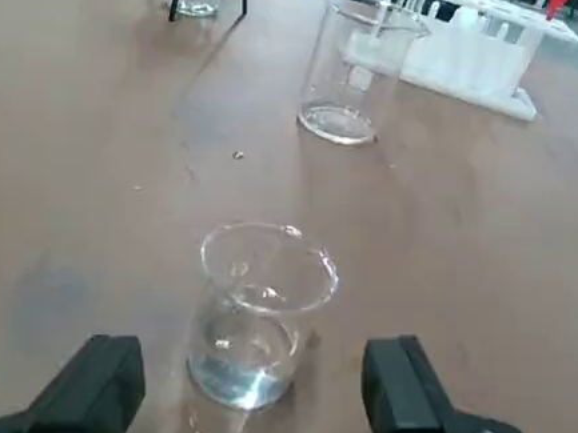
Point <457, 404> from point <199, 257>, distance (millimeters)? around 139 millimeters
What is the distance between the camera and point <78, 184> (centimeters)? around 28.7 centimeters
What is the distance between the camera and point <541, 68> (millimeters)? around 761 millimeters
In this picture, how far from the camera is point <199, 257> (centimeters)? around 26.6 centimeters
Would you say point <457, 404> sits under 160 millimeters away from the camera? no
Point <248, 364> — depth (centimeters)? around 21.0 centimeters
